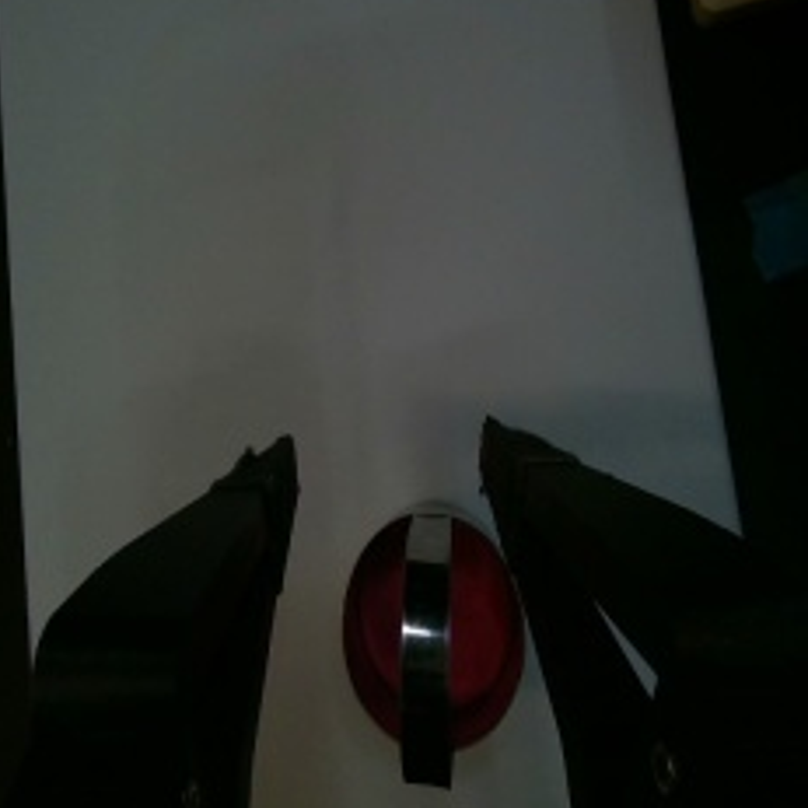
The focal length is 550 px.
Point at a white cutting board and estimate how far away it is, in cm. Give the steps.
Location: (334, 194)
Opposite edges: (20, 405), (711, 367)
Apparent span = sqrt((711 - 20)^2 + (405 - 367)^2) = 692 px
Actual span ≈ 26.1 cm
Distance from the camera = focal length * actual span / apparent span = 550 * 26.1 / 692 = 20.7 cm
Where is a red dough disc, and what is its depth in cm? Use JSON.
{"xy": [379, 641], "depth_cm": 19.6}
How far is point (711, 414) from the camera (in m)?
0.186
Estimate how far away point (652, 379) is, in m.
0.189
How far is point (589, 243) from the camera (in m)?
0.194
